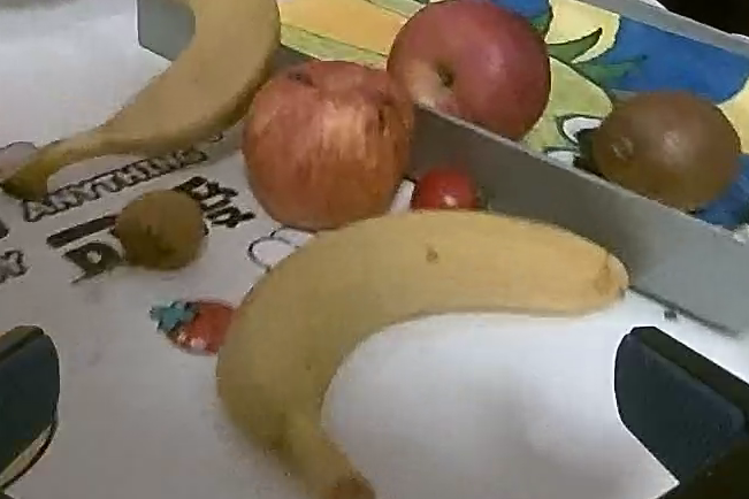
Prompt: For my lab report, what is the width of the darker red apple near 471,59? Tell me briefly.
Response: 68 millimetres, roughly.

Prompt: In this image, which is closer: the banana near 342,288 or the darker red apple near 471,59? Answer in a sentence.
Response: It's the banana.

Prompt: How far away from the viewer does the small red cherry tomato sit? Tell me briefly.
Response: Somewhere near 325 millimetres.

